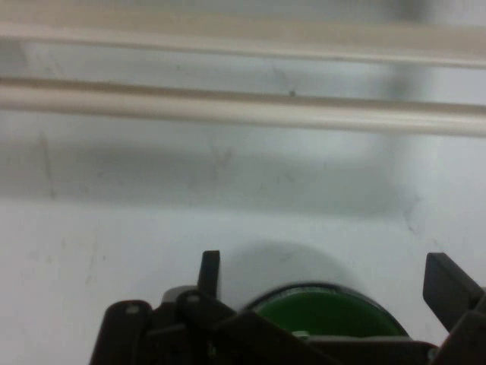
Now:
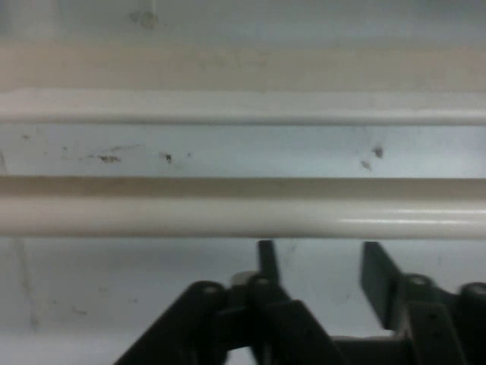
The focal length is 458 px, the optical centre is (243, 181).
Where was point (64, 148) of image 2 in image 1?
[74, 80]
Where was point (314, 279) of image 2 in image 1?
[242, 175]
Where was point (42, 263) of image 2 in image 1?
[57, 156]
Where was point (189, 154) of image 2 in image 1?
[161, 88]
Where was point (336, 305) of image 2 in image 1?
[254, 192]
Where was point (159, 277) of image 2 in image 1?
[137, 169]
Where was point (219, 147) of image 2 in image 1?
[182, 84]
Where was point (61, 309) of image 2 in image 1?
[70, 187]
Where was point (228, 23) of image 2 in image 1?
out of view
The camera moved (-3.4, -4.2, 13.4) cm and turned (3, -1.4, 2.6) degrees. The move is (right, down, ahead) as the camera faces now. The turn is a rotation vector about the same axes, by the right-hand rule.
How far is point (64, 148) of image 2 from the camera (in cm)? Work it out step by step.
Match in image 1: (74, 80)
Lens distortion: small
Without the rotation = (74, 80) rotated by (-3, 1.4, -2.6) degrees = (84, 113)
Disparity in y = 113 - 148 = -35 px
Pixels from centre = 113 - 181 = -68 px
Depth = (focal length * move down - pixels from centre * move ahead) / disparity = (458 * (-4.2) - (-68) * 13.4) / (-35) = (-1923.6 - (-911.2)) / (-35) = -1012.4 / (-35) = 28.9 cm
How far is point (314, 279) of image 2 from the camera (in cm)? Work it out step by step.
Match in image 1: (242, 175)
Lens distortion: small
Without the rotation = (242, 175) rotated by (-3, 1.4, -2.6) degrees = (253, 199)
Disparity in y = 199 - 279 = -80 px
Pixels from centre = 199 - 181 = 18 px
Depth = (focal length * move down - pixels from centre * move ahead) / disparity = (458 * (-4.2) - 18 * 13.4) / (-80) = (-1923.6 - 241.2) / (-80) = -2164.8 / (-80) = 27.1 cm
